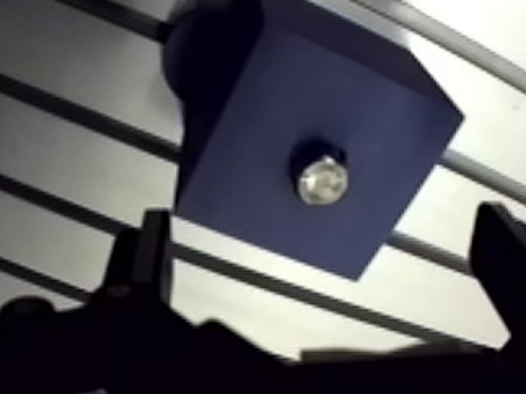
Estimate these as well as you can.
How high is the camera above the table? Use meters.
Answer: 0.249 m
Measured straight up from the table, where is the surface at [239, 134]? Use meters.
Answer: 0.071 m
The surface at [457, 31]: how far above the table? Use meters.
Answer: 0.000 m
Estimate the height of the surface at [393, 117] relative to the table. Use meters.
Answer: 0.070 m
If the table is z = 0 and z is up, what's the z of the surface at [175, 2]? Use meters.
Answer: 0.000 m
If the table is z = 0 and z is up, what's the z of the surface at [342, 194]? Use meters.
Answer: 0.071 m
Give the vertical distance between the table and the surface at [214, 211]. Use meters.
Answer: 0.071 m
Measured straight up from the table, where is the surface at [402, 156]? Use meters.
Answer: 0.070 m
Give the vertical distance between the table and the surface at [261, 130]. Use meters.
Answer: 0.071 m
